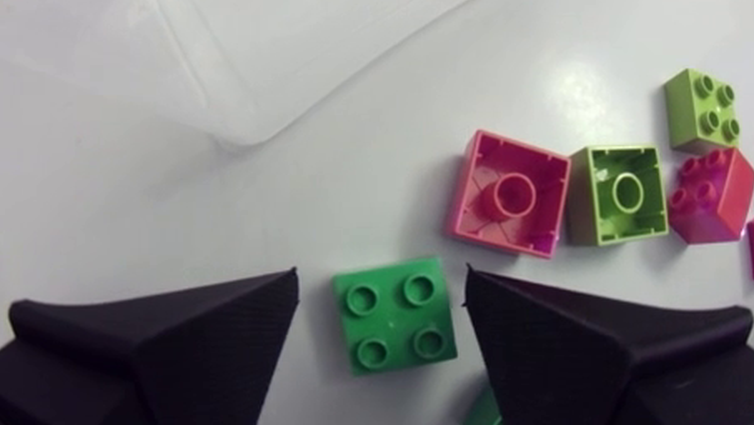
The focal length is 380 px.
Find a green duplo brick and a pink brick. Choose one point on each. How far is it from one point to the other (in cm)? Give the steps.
Green duplo brick: at (396, 314), depth: about 10.3 cm
Pink brick: at (510, 194), depth: about 11.1 cm
Difference across the image: about 4.9 cm
Depth difference = 11.1 - 10.3 = 0.8 cm
Total distance = sqrt(difference across the image^2 + depth difference^2) = sqrt(4.9^2 + 0.8^2) = 5.0 cm
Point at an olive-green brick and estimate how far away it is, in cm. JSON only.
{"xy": [620, 195], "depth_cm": 11.1}
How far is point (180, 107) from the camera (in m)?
0.14
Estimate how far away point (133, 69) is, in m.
0.14
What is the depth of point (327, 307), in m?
0.12
